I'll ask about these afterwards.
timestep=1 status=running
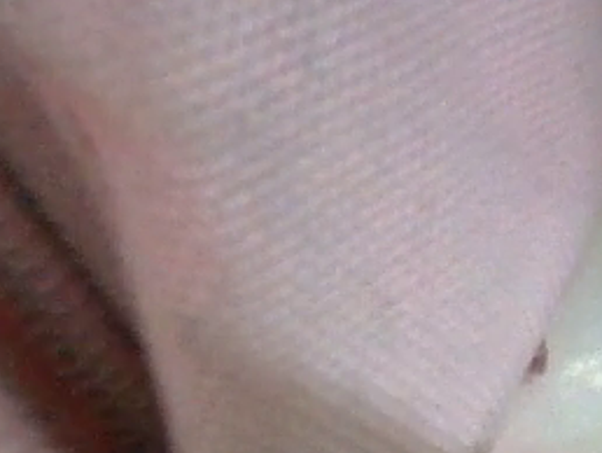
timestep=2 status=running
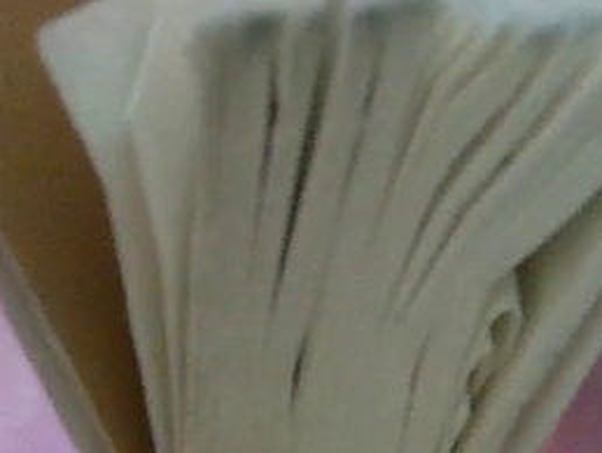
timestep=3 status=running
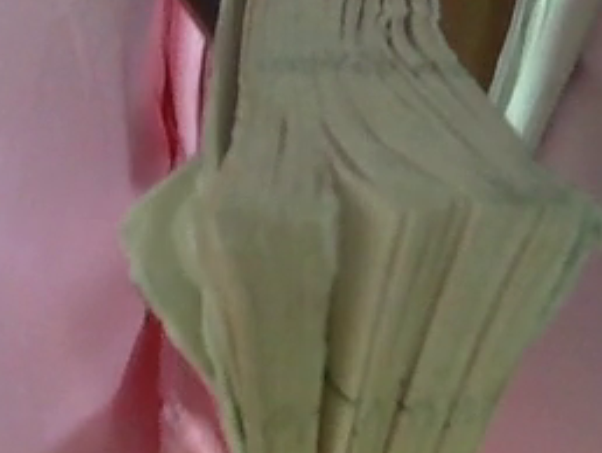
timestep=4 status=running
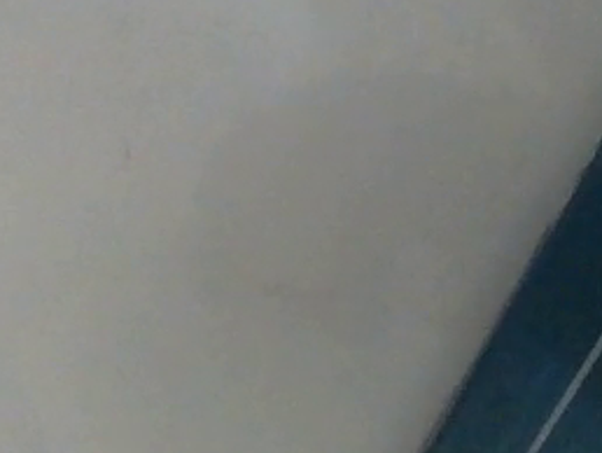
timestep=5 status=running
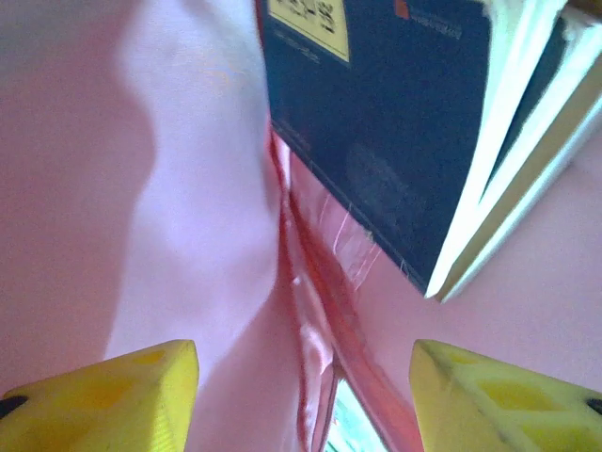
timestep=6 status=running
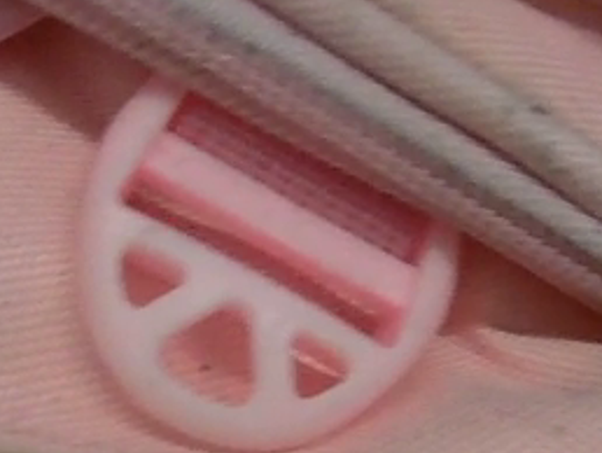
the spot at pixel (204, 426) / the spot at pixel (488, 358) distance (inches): 1
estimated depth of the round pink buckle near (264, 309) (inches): 3
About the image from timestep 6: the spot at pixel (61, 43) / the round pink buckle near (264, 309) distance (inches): 1
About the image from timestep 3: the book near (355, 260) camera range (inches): 2
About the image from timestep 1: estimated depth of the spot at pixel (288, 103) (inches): 2
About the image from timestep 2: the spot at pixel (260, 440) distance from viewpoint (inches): 2
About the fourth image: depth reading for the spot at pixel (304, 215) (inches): 4
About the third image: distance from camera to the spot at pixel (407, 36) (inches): 3
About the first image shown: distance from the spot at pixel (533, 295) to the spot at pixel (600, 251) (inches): 2
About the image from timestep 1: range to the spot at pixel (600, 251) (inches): 4
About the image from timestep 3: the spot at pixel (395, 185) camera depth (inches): 2
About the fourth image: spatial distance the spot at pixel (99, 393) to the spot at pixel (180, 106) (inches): 2
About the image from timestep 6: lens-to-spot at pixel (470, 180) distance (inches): 3
